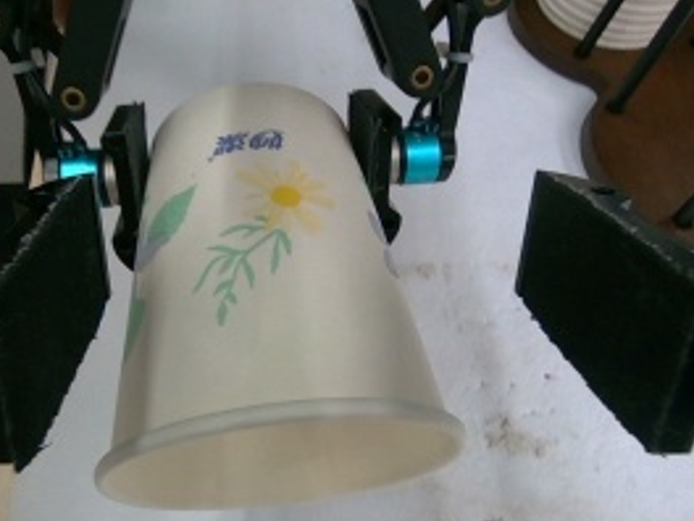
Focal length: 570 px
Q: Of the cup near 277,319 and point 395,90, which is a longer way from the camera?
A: point 395,90
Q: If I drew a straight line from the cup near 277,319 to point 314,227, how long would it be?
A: 2.2 cm
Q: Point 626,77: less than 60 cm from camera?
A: yes
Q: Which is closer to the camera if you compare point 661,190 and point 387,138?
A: point 387,138
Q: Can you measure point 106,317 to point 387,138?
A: 13.7 cm
